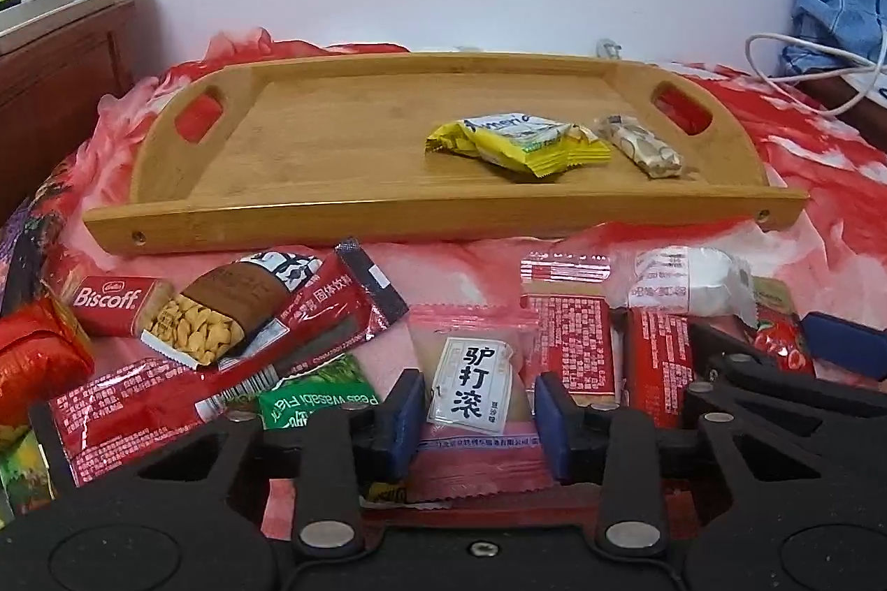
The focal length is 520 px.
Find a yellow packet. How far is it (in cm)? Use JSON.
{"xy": [523, 143], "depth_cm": 25.9}
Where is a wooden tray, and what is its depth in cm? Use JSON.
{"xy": [313, 152], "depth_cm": 29.7}
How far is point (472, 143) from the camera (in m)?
0.286
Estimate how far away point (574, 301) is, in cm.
21.1
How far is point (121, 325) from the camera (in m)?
0.182
